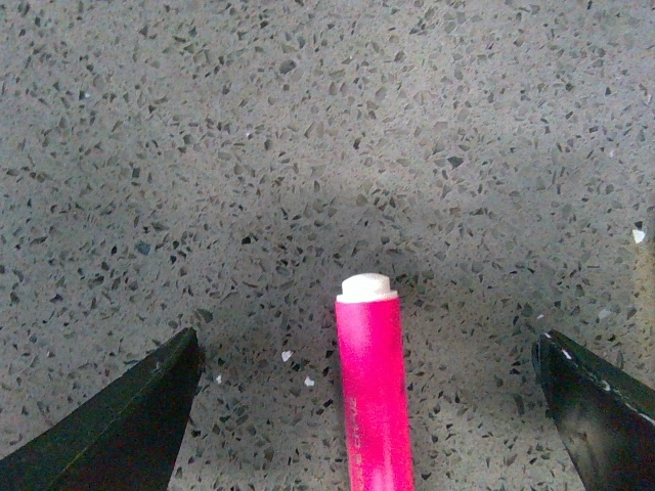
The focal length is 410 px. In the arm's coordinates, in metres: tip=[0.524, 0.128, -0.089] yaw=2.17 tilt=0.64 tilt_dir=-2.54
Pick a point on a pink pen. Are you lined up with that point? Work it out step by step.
Pink pen: at (369, 327)
Spot straight below the gripper: (360, 341)
Gap right in the picture ≈ 0.001 m
Gap up in the picture ≈ 0.004 m
Picture right, in the arm's axes = (cos(yaw), sin(yaw)) = (cos(2.17), sin(2.17)) = (-0.564, 0.826)
Picture up, in the arm's axes = (-sin(yaw), cos(yaw)) = (-0.826, -0.564)
Move = gap right · picture right + gap up · picture up = 0.001 · (-0.564, 0.826) + 0.004 · (-0.826, -0.564) = (-0.004, -0.001) m
Target = tip + move = (0.524, 0.128) + (-0.004, -0.001) = (0.520, 0.127) m
Length of the move = √((-0.004)² + (-0.001)²) = 0.004 m
Lined up (within 0.02 m)? 0.004 < 0.02, so yes
